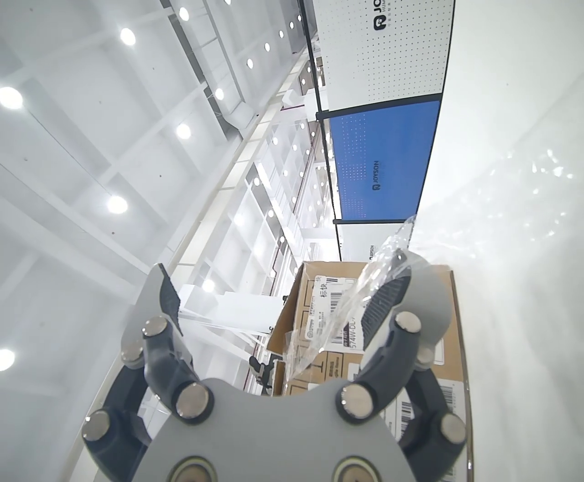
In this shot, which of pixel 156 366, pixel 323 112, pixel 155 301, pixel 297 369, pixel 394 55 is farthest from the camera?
pixel 323 112

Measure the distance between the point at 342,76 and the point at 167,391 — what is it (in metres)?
2.310

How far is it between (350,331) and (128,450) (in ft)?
0.632

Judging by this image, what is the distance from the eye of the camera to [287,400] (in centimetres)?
6.2

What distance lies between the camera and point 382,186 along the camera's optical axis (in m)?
2.439

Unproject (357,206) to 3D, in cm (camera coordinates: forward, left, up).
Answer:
(274.2, -95.5, 48.3)

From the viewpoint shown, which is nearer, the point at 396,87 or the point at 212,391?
the point at 212,391

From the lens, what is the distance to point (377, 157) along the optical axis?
7.239 feet

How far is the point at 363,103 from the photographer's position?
1871mm

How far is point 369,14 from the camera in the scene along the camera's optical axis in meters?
1.412

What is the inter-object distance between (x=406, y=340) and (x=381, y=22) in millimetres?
2249

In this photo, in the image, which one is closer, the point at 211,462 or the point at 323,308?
the point at 211,462

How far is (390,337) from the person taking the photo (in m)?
0.072

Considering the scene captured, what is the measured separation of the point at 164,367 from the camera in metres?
0.072

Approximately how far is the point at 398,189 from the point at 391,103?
932 millimetres

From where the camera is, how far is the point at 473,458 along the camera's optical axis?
0.435 ft

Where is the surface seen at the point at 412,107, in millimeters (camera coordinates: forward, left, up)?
(1796, -1141, 1201)

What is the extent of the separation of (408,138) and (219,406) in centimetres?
252.5

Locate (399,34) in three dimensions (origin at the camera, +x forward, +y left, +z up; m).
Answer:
(1.456, -0.881, 1.560)

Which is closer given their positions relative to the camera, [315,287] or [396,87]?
[315,287]

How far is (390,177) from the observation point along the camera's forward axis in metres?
2.329

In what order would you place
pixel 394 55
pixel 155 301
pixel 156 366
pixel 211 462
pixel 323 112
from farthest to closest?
pixel 323 112, pixel 394 55, pixel 155 301, pixel 156 366, pixel 211 462

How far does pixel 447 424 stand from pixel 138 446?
0.308 ft
